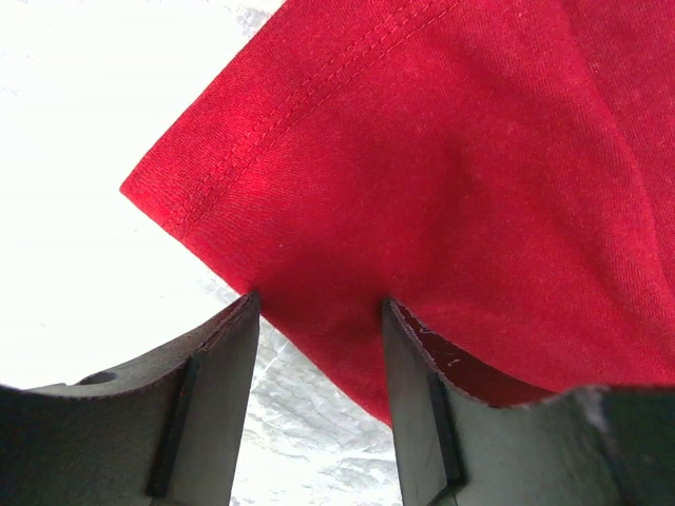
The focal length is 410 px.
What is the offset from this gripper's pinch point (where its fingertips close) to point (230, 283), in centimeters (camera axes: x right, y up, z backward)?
(-3.3, 0.8, -0.2)

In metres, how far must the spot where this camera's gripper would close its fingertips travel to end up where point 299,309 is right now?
0.010

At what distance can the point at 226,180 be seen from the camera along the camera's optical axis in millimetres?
135

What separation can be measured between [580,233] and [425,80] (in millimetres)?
71

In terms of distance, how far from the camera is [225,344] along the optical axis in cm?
10.5

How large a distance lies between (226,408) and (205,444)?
16mm

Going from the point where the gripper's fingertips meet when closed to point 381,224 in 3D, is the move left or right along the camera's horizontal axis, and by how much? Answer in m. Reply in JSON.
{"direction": "right", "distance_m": 0.021}

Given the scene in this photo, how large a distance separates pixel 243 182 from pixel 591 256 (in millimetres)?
118

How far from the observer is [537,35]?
109mm

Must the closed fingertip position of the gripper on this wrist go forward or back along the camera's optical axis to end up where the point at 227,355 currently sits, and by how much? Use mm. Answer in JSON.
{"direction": "back", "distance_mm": 43}

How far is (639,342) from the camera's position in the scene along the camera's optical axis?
0.148 meters

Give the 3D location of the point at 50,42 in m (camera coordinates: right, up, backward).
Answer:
(-0.088, 0.066, -0.126)

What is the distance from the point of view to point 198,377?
85 millimetres

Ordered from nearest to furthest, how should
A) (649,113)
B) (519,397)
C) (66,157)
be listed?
(519,397), (649,113), (66,157)

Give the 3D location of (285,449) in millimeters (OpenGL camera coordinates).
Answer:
(-24, -91, -193)

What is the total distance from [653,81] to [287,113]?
0.104 m

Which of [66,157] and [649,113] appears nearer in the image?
[649,113]

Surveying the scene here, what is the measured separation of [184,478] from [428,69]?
119 millimetres

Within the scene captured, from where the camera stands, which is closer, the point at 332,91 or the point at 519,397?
the point at 519,397

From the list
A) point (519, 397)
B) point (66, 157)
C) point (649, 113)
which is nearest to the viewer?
point (519, 397)

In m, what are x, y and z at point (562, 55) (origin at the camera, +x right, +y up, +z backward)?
(0.062, 0.055, -0.111)

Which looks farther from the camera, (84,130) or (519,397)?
(84,130)

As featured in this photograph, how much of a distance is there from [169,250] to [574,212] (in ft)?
0.462

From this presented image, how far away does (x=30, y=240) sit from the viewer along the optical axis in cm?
15.8

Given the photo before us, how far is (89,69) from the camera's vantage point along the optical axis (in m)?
0.129

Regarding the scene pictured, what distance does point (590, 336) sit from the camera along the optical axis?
15.0cm

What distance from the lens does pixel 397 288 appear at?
0.492 feet
